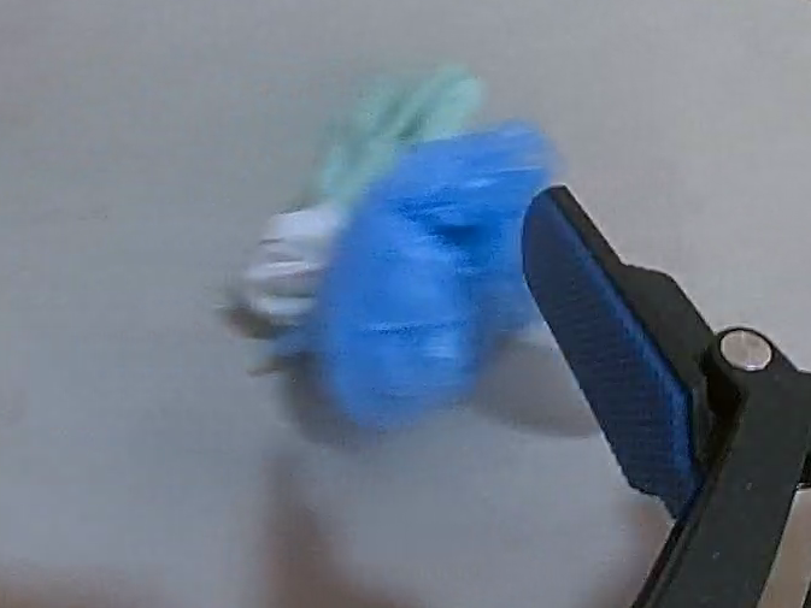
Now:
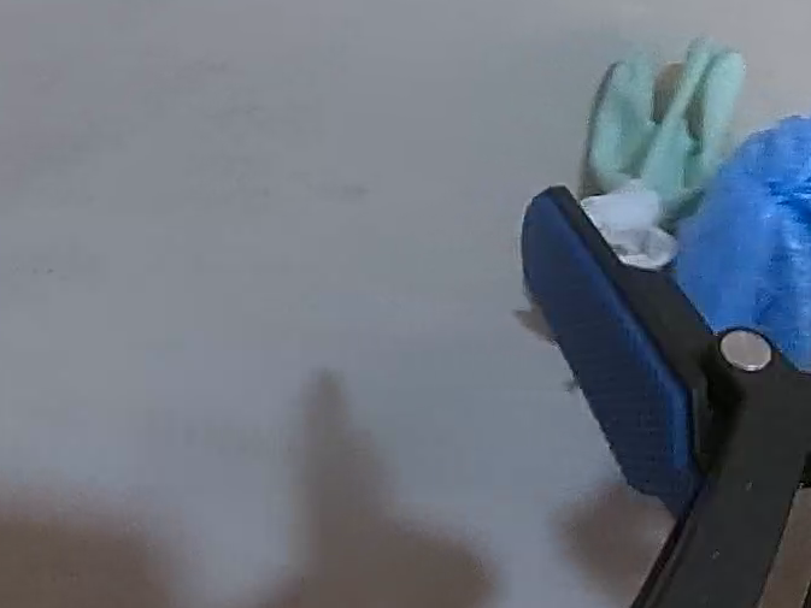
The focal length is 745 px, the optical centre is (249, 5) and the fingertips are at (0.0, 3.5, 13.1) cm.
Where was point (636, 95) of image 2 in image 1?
[361, 122]
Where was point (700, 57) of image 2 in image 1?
[430, 83]
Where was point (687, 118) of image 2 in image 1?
[406, 139]
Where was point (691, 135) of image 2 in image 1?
[402, 155]
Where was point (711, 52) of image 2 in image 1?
[445, 78]
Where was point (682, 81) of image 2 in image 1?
[405, 106]
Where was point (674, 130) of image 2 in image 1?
[390, 151]
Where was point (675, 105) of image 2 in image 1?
[392, 129]
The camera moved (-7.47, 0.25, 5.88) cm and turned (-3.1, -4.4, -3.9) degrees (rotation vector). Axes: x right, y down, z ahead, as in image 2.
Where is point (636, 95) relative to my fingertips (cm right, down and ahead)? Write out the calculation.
In image 1: (361, 122)
Lens distortion: too large to triangulate
Estimated depth ≈ 25.6 cm
Right of the camera ≈ 14.8 cm
Down from the camera ≈ 3.5 cm
Offset = (right, down, depth) - fingertips = (14.8, 3.5, 25.6) - (0.0, 3.5, 13.1) = (14.8, 0.0, 12.5) cm
Between the fingers? no
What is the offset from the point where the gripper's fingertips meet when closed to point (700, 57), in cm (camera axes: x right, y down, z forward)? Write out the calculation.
In image 1: (430, 83)
Lens distortion: too large to triangulate
Estimated depth ≈ 25.4 cm
Right of the camera ≈ 17.8 cm
Down from the camera ≈ 2.1 cm
Offset = (right, down, depth) - fingertips = (17.8, 2.1, 25.4) - (0.0, 3.5, 13.1) = (17.8, -1.4, 12.3) cm
Between the fingers? no
